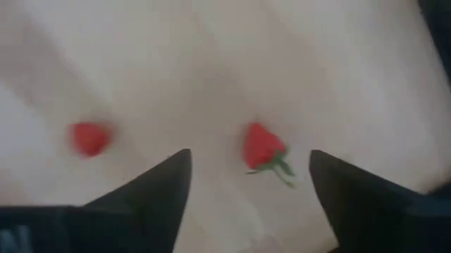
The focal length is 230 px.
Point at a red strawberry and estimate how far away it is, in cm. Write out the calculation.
Position in the image: (91, 134)
Endpoints: (72, 139), (110, 139)
Apparent size = 110 - 72 = 38 px
True size ≈ 2.6 cm
Depth = focal length * true size / apparent size = 230 * 2.6 / 38 = 15.7 cm
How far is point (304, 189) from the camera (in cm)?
18.6
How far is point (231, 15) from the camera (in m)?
0.158
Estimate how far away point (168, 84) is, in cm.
16.3
